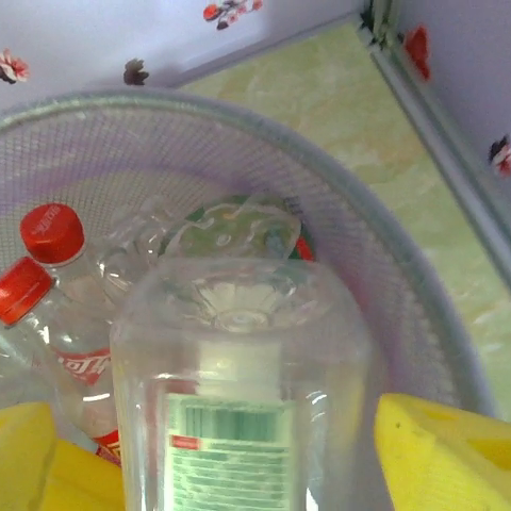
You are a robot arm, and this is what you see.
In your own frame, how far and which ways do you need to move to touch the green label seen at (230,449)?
0.004m to the right; 0.016m down; 0.005m forward
